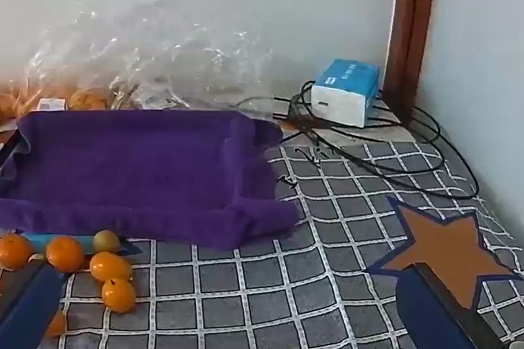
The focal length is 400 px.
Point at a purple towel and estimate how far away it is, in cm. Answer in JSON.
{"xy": [164, 175], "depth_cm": 49.6}
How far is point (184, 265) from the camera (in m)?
0.381
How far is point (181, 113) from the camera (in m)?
0.562
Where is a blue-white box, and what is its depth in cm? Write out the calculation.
Position in the image: (343, 94)
Opposite edges: (314, 83), (373, 98)
Size in the image = √((373 - 314)² + (98 - 83)²) = 61 px
Actual size ≈ 9.6 cm
Depth = focal length × actual size / size in the image = 400 × 9.6 / 61 = 63.0 cm
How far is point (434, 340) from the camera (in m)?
0.080
